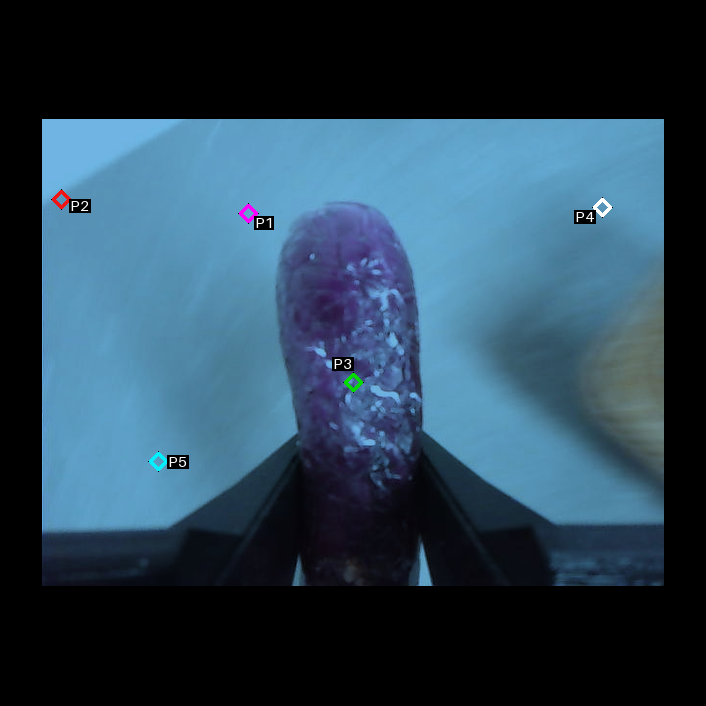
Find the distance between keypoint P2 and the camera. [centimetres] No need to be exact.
It's 50 cm away.

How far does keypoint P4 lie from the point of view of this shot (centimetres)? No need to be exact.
47 cm.

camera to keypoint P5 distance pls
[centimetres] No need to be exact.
Roughly 38 cm from the viewpoint.

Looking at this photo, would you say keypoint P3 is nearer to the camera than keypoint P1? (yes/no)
yes

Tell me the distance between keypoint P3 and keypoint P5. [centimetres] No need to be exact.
About 35 cm apart.

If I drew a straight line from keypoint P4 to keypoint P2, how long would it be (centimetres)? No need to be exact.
Close to 59 cm.

